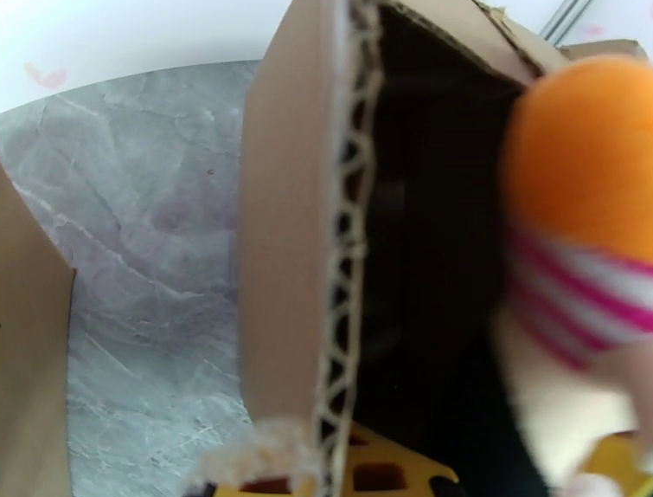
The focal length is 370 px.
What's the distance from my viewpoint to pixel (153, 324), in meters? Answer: 0.262 m.
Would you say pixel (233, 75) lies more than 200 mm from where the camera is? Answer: Yep.
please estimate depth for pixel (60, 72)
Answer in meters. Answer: 0.299 m.
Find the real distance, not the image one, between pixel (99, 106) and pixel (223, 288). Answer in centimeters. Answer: 26.9 cm.
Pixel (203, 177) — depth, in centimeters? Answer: 33.1 cm.
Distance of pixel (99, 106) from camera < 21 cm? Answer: Nope.
